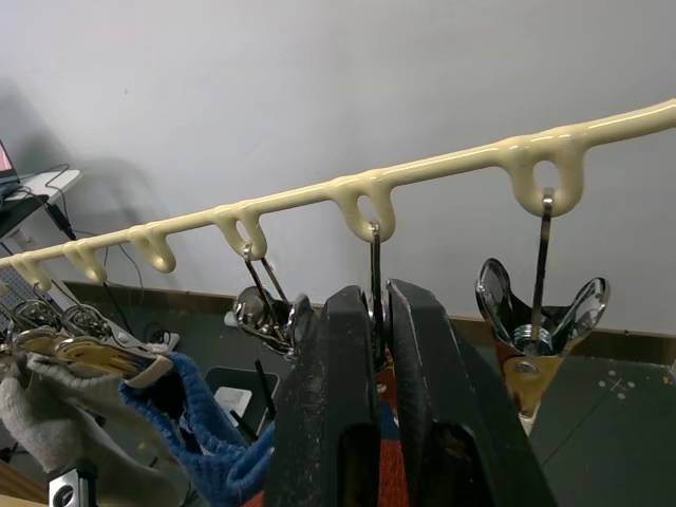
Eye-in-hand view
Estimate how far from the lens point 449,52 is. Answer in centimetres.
About 69.4 centimetres.

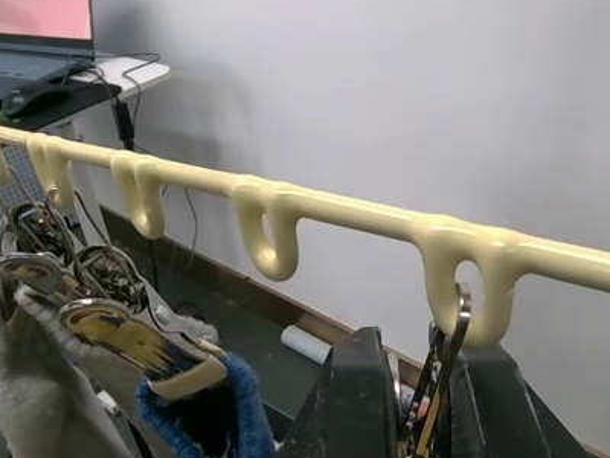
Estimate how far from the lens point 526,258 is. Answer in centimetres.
About 8.1 centimetres.

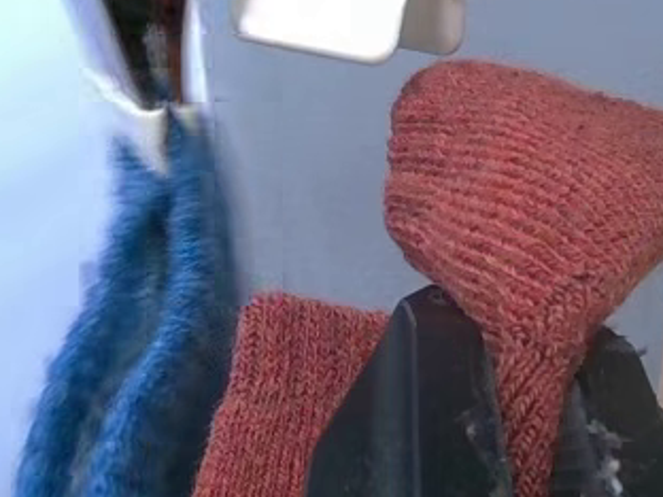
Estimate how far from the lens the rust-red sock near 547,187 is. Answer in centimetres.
About 8.0 centimetres.

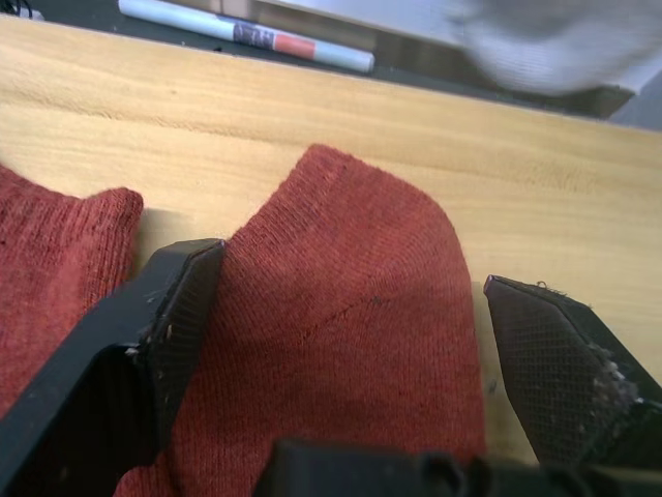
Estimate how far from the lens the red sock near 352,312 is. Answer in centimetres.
About 10.0 centimetres.

